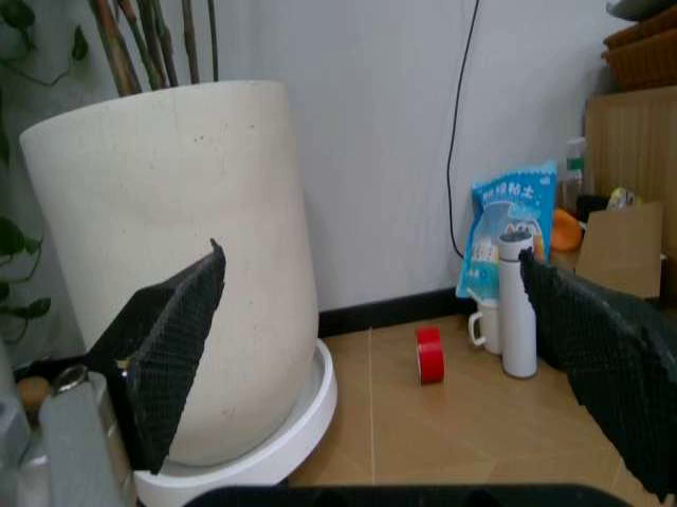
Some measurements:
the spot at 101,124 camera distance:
40 cm.
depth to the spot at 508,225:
78 cm.
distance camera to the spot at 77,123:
40 cm.
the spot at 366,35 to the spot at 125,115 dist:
63 cm.
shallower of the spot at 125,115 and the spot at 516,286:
The spot at 125,115.
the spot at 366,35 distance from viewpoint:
86 cm.
